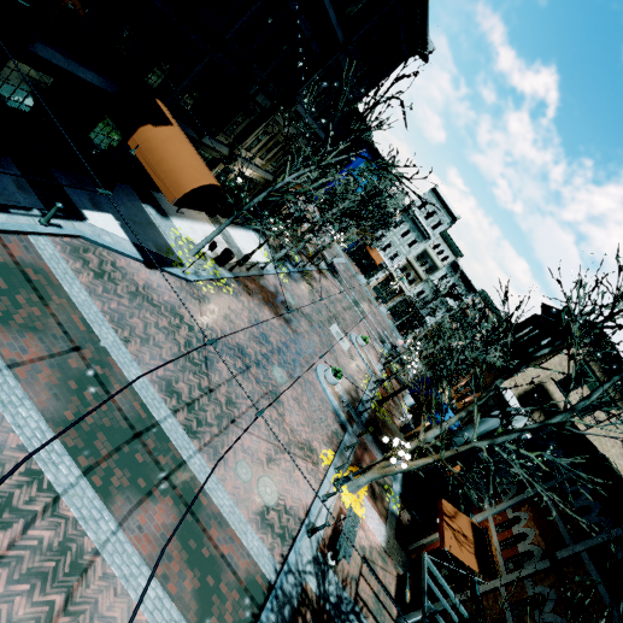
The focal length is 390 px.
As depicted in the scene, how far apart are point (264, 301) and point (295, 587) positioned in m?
13.8

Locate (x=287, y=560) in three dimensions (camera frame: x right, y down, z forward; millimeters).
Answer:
(-692, 7418, 11163)

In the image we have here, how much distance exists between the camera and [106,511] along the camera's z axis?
27.1ft

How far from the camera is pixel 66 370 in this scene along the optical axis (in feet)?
31.5

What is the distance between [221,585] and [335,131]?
78.5 ft

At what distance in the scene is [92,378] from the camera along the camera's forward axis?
9.99 meters

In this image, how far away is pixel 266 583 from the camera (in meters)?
10.3

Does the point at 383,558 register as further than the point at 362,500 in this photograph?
No

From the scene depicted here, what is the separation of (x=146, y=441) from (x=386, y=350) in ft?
99.4

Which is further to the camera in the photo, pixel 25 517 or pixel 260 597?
pixel 260 597

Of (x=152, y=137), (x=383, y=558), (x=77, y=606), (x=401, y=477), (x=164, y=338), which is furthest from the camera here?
(x=401, y=477)

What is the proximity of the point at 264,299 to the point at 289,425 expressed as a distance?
804cm

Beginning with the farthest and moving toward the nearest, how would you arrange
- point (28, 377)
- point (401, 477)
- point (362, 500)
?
point (401, 477)
point (362, 500)
point (28, 377)

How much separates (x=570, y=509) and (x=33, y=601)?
16347mm

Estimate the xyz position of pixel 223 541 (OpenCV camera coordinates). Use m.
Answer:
(-2.30, 6.10, 10.05)

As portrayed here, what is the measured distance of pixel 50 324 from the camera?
10009 millimetres

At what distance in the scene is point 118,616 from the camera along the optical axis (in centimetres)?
725

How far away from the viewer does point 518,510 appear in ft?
50.4

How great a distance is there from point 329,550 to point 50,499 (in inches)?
359

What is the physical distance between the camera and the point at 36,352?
365 inches

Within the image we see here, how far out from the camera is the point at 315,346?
77.4 ft

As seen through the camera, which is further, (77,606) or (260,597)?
(260,597)

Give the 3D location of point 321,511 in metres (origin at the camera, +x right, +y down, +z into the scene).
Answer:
(0.38, 7.41, 13.90)
